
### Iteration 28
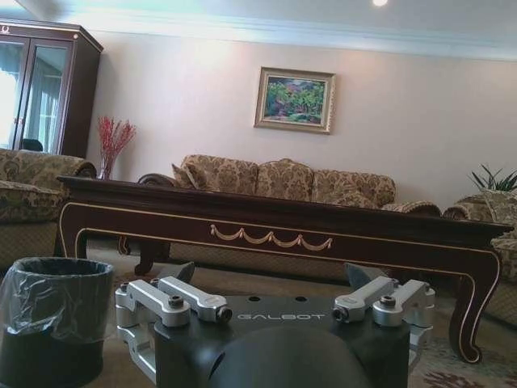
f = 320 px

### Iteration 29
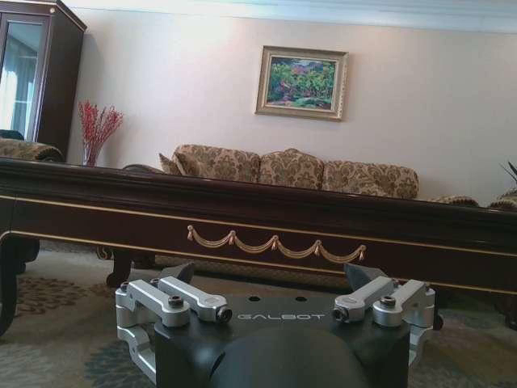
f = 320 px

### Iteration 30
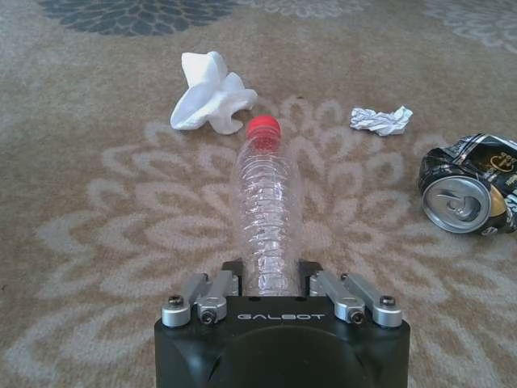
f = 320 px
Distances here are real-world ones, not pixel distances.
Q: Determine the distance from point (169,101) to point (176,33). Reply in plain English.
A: Somewhere around 0.2 meters.
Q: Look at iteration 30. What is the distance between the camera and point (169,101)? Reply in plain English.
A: It's 0.4 meters away.
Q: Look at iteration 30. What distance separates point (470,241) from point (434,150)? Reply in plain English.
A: ~0.1 meters
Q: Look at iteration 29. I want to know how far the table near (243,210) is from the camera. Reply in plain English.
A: Estimated at 0.8 meters.
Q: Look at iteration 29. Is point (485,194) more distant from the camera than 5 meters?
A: no
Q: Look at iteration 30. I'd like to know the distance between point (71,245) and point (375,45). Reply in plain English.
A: I get 0.5 meters.
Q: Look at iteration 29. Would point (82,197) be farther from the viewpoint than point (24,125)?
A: no
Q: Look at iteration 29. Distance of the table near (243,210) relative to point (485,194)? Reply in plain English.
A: That's roughly 2.8 meters.
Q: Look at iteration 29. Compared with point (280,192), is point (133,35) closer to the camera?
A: no
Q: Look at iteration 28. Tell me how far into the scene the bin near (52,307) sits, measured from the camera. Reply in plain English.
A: Its depth is about 0.7 meters.
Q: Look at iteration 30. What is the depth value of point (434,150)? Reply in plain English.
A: Looks like 0.3 meters.
